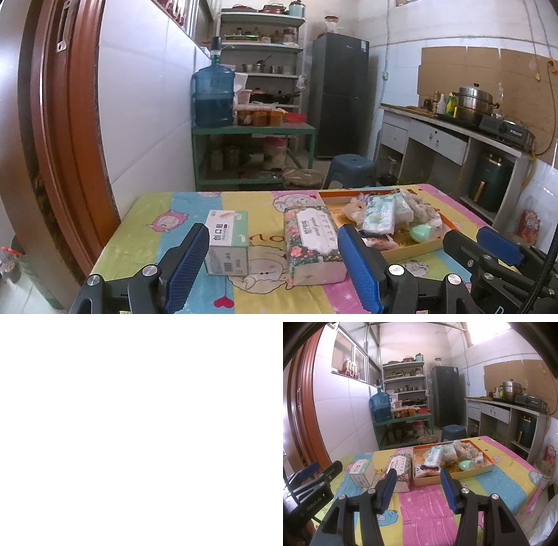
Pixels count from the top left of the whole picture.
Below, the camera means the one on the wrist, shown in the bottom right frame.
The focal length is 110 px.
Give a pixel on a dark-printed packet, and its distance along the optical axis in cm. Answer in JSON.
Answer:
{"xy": [427, 469], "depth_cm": 32.7}

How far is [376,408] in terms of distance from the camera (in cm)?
131.0

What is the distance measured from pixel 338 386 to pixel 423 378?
2287mm

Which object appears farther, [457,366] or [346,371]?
[457,366]

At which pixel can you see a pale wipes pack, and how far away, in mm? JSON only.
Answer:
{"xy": [434, 456], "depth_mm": 342}

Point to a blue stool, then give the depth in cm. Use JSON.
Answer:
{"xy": [453, 432], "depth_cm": 120.5}

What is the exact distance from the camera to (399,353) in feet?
6.721

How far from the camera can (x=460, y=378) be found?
2211 millimetres

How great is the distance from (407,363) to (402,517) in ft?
8.804

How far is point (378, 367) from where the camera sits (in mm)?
1914

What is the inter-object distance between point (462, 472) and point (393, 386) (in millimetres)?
2657

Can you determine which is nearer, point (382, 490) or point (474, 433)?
point (382, 490)

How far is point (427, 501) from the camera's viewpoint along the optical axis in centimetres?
26.3

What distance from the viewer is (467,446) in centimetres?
40.5

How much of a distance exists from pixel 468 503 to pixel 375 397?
1492 mm

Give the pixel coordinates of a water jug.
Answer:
(381, 408)

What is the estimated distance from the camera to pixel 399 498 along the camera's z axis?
28.4 centimetres

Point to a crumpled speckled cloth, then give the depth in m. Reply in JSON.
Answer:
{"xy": [466, 449], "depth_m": 0.380}

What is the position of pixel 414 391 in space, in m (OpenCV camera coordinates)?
(-0.110, -1.193, 2.270)

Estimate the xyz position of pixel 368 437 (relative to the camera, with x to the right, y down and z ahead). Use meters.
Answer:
(-0.589, -0.060, 1.144)

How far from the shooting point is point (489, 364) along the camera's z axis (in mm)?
1159

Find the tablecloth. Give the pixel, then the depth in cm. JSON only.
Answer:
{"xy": [420, 508], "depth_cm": 24.4}
